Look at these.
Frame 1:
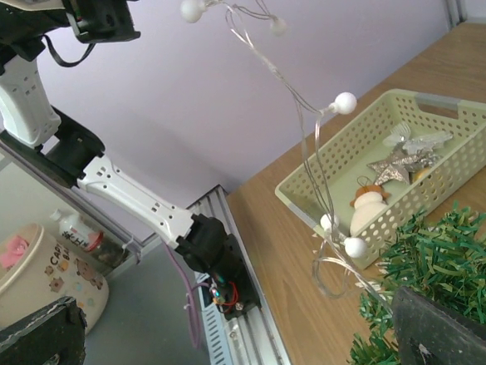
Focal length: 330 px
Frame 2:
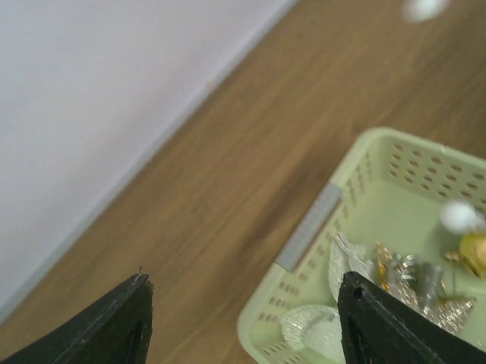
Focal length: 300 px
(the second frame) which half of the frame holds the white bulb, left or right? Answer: Right.
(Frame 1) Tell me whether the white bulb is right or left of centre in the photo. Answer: Right.
